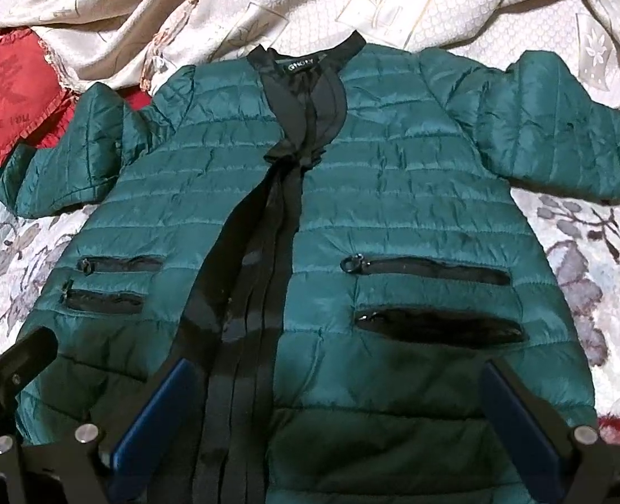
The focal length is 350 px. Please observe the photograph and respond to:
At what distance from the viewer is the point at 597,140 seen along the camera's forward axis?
0.302 m

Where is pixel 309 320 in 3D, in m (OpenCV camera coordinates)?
(-0.001, 0.042, 0.213)

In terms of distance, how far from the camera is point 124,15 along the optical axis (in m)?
0.466

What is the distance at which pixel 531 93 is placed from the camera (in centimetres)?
28.0

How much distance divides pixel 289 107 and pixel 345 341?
309 mm

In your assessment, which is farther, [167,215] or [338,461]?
[167,215]

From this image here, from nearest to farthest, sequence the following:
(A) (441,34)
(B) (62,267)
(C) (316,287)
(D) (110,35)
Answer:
(C) (316,287) → (B) (62,267) → (A) (441,34) → (D) (110,35)

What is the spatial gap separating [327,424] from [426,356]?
6.8 centimetres

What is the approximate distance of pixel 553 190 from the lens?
31.0 cm

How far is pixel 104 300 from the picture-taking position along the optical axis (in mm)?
249

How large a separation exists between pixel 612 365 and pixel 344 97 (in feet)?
1.281

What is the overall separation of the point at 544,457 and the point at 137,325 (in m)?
0.241

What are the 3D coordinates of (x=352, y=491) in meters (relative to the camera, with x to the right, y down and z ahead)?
(0.020, 0.123, 0.147)

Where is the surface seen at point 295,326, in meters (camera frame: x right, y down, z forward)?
(-0.009, 0.046, 0.211)

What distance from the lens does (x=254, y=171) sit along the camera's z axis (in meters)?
0.347

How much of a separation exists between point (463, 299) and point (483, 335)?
0.029 metres

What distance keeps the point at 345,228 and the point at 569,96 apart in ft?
0.998

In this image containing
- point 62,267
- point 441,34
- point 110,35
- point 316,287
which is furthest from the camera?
point 110,35

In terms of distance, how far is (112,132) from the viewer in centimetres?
38.2

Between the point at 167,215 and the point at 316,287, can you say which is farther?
the point at 167,215

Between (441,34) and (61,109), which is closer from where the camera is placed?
(441,34)

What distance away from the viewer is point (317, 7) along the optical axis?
0.444 m

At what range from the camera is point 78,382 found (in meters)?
0.200
